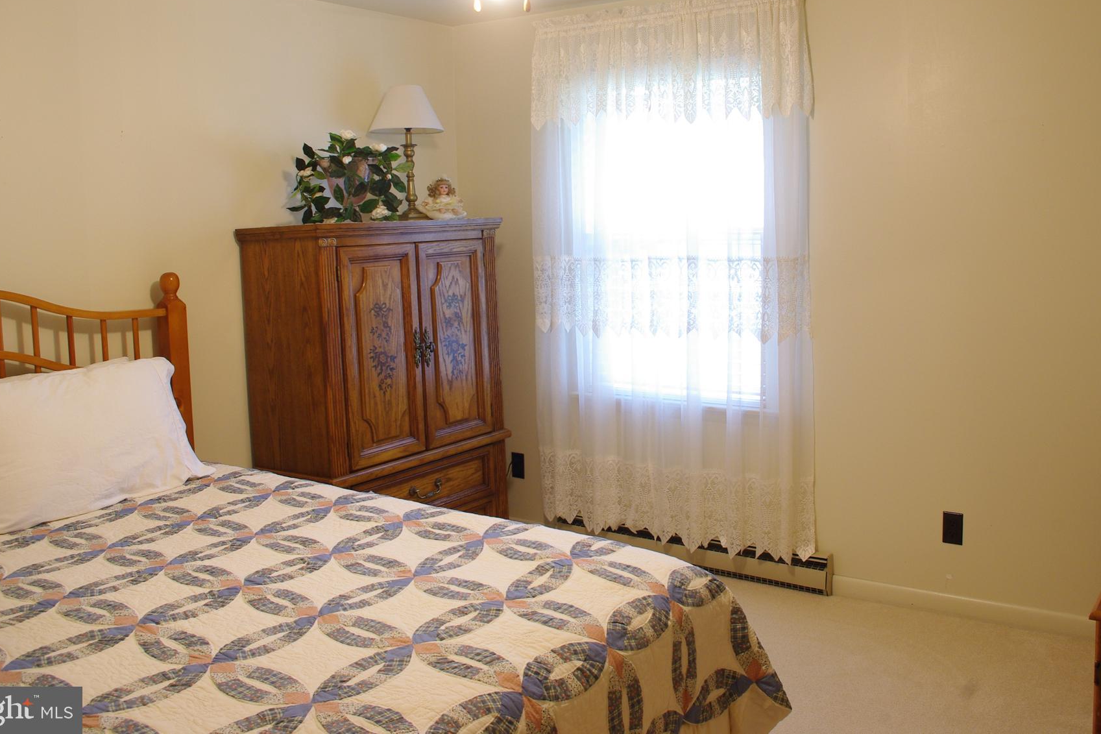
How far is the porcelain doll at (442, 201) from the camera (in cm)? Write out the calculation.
Edge pixels: (417, 206), (463, 206)
Actual span ≈ 17.8 cm
Span in pixels = 463 - 417 = 46 px
Focal length ≈ 1000 px
Depth = focal length * actual span / span in pixels = 1000 * 17.8 / 46 = 387.0 cm
